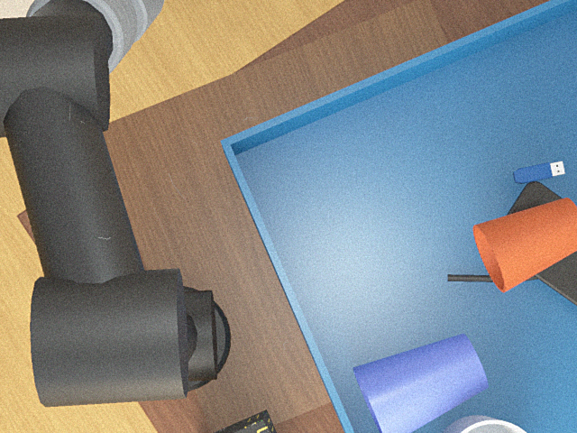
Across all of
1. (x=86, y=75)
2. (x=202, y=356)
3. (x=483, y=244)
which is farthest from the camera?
(x=483, y=244)

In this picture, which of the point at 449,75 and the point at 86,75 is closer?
the point at 86,75

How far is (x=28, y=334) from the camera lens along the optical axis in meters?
2.029

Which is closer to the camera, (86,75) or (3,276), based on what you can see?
(86,75)

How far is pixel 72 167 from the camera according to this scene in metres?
0.782

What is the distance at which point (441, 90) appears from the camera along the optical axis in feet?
4.203

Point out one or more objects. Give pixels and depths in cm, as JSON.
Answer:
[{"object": "USB stick", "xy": [538, 172], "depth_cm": 123.3}]

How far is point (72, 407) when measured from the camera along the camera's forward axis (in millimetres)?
2017

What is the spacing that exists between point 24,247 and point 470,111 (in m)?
0.971

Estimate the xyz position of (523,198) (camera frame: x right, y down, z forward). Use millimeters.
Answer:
(218, -17, 1231)

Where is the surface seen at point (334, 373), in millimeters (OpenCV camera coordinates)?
(43, 148, 1253)

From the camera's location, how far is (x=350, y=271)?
1263 millimetres

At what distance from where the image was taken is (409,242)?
4.153ft

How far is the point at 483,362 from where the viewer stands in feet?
4.115

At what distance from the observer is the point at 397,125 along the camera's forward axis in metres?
1.277

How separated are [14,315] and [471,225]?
97.8cm

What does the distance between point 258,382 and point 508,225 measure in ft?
0.918

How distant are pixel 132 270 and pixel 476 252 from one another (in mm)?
566
